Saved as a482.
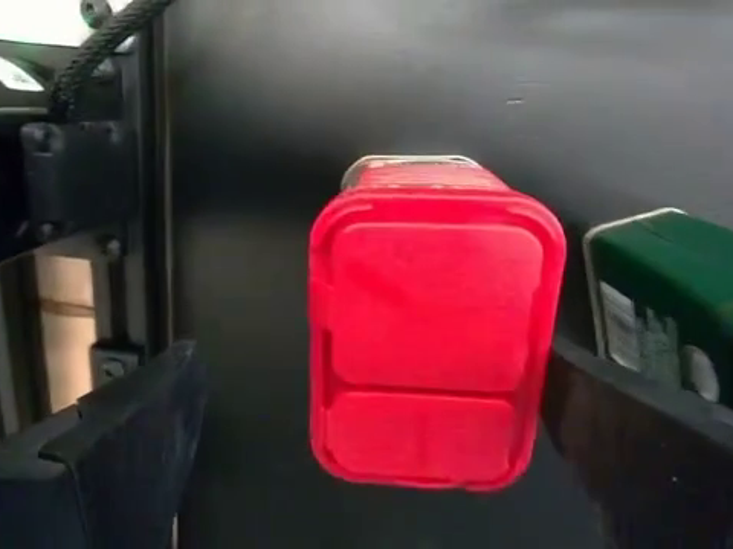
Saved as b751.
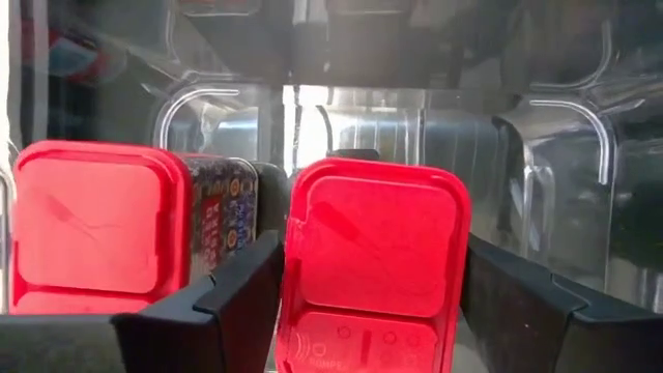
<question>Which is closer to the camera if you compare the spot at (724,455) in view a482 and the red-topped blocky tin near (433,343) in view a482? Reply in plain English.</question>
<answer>The spot at (724,455) in view a482 is closer.</answer>
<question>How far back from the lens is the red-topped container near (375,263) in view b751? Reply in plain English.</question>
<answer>8.5 cm or so.</answer>
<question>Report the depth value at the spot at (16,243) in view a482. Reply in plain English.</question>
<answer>Roughly 11.9 cm from the viewpoint.</answer>
